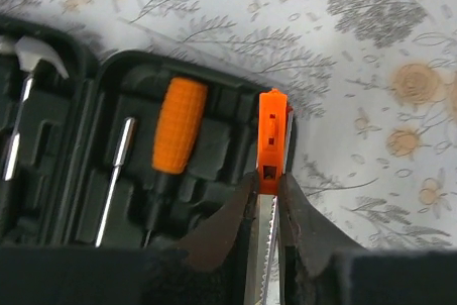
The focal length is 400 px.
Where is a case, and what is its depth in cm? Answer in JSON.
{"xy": [73, 115], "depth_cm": 26.6}
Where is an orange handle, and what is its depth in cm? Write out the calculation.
Position in the image: (183, 106)
Opposite edges: (166, 172), (190, 80)
Apparent size = √((190 − 166)² + (172 − 80)²) = 95 px
Actual size ≈ 6.2 cm
Depth = focal length × actual size / apparent size = 400 × 6.2 / 95 = 26.1 cm
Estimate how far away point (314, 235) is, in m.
0.085
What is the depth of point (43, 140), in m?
0.281
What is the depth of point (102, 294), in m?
0.031
